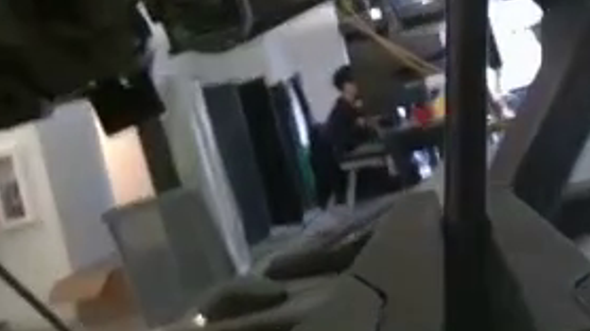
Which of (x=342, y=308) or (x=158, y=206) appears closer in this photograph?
(x=342, y=308)

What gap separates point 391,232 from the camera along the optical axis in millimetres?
84

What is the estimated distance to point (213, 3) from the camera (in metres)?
0.275

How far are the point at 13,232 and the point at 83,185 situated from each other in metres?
0.612

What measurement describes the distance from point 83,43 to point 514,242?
0.211 meters

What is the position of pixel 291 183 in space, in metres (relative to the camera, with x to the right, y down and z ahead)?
(-0.007, 0.141, 5.917)

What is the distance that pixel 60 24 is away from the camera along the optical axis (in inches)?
9.97

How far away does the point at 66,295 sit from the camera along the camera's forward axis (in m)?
5.378

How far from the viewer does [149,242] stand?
84.52 inches

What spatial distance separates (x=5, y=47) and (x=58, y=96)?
0.107ft

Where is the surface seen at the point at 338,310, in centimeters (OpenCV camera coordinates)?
(0.4, 1.4, 6.6)

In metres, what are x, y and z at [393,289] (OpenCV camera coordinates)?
(0.010, 0.012, 0.070)

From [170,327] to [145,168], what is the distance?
14.971 ft

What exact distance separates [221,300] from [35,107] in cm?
65.7

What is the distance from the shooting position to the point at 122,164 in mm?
5476

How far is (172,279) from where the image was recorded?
2133 mm

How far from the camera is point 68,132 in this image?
5.573 m

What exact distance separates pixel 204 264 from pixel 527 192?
194.8 cm

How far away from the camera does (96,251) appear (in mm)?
5566
